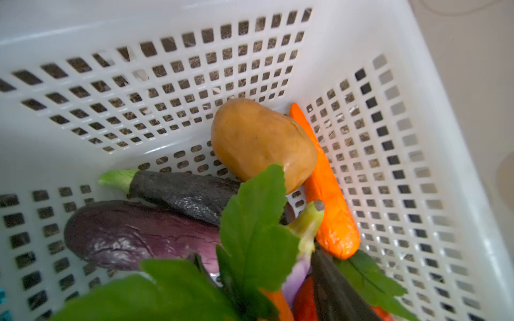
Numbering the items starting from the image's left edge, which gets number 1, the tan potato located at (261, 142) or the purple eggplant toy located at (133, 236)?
The purple eggplant toy
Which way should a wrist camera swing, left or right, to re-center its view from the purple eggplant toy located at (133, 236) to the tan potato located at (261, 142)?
Right
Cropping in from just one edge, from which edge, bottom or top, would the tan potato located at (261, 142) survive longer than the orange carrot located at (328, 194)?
Bottom
